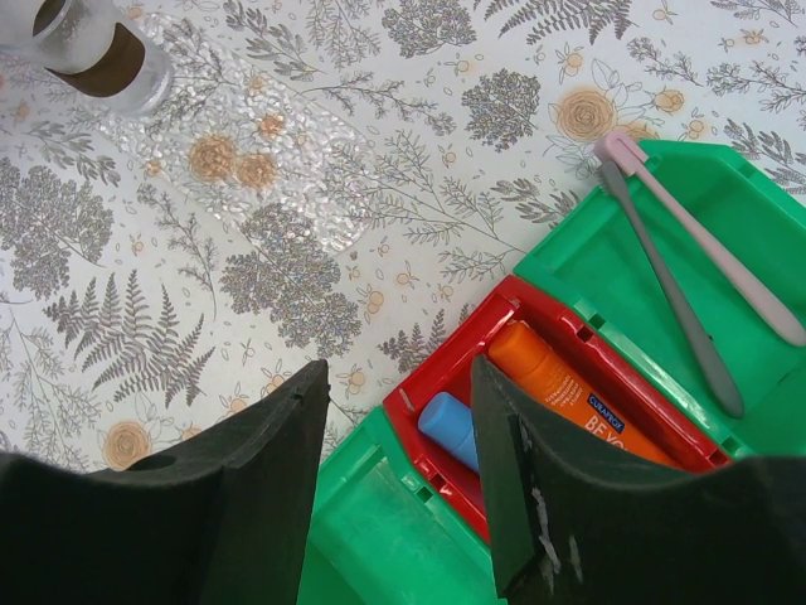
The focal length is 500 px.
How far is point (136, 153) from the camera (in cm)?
40.9
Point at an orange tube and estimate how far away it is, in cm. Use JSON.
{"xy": [524, 358], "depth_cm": 28.6}
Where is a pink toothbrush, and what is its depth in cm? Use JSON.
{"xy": [617, 148], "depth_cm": 29.1}
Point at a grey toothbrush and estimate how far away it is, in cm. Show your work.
Pixel: (703, 349)
Endpoints: (603, 163), (740, 417)
Apparent span = √((740 - 603)² + (417 - 163)²) = 289 px
Actual span ≈ 18.0 cm
Distance from the camera = focal length × actual span / apparent span = 500 × 18.0 / 289 = 31.1 cm
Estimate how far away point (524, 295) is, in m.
0.295
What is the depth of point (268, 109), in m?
0.393
